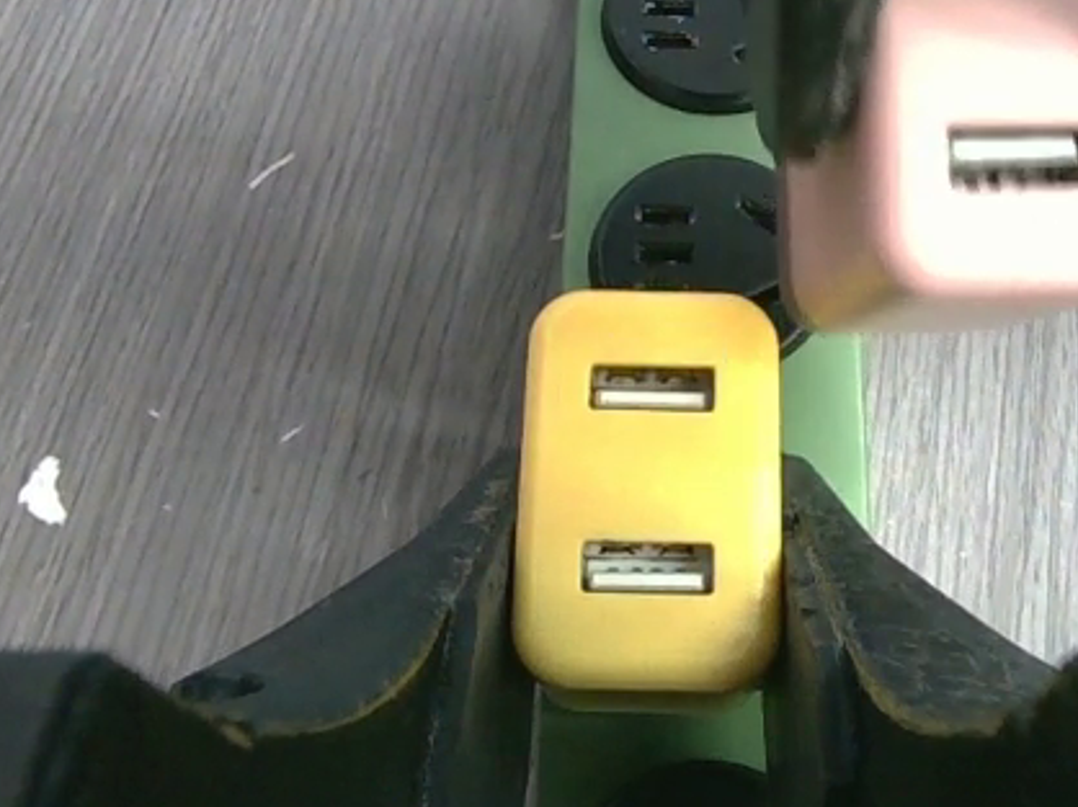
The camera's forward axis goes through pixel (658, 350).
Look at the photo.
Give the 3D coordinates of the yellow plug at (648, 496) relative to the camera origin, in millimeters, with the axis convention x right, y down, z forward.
[-1, 14, 107]

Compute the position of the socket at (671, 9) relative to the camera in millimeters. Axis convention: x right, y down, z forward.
[2, -56, 182]

